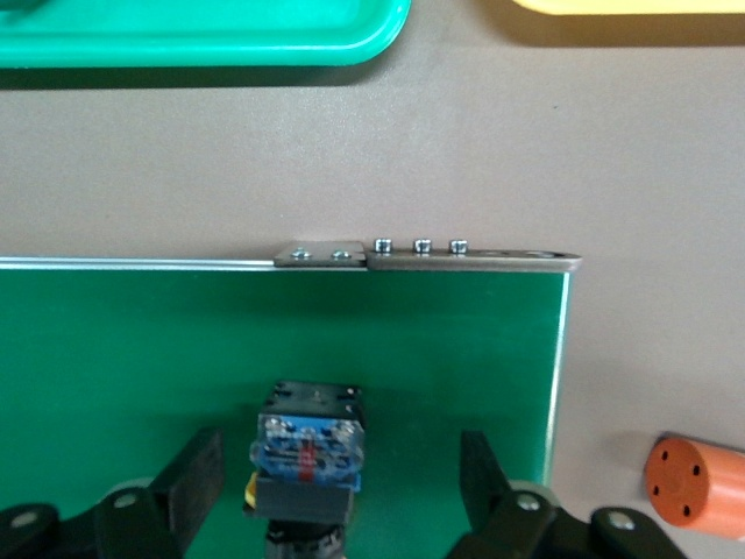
the orange cylinder forward distance from tips along the approach axis (millimetres):
57
the orange cylinder in-plane end effector correction (millimetres):
174 right; 47 down
wrist-cam fingertip alignment to the green tray seen at (52,34) (millimetres):
134 left; 165 up
the green tray seen at (52,34) distance along gripper axis (millimetres):
58
